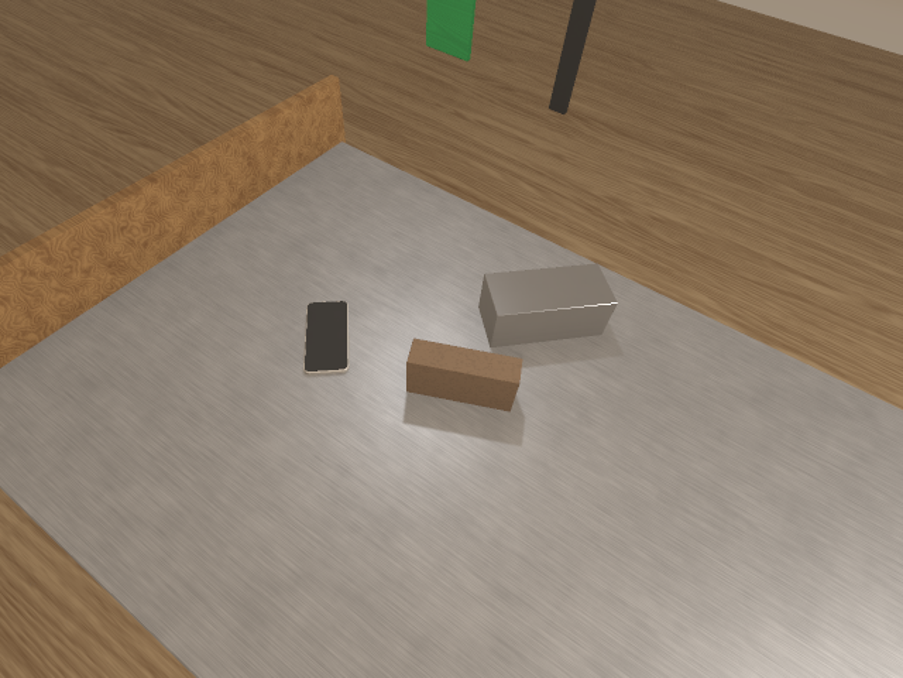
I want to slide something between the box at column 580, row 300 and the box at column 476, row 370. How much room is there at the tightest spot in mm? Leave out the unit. 69
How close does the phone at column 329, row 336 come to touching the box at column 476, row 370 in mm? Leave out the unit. 98
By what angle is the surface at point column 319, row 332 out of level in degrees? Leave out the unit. 0
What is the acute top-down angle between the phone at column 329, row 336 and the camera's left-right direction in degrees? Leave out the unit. 83
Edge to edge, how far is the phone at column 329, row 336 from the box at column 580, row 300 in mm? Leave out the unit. 226
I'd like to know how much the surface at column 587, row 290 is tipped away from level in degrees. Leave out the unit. 0
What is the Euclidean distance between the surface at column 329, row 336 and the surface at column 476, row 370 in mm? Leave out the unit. 263
